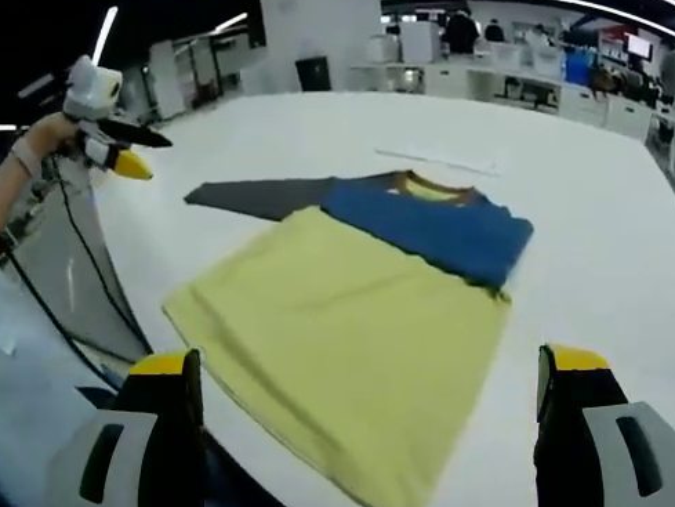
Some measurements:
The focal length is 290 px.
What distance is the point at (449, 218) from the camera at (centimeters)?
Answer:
38.1 cm
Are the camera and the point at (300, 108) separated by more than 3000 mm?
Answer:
No
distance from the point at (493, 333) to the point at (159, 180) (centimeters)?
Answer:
90.1 cm
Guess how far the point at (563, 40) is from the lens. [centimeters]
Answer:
321.7 cm
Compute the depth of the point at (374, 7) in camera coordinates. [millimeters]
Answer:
2564 mm
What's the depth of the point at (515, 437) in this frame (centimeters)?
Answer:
16.9 cm
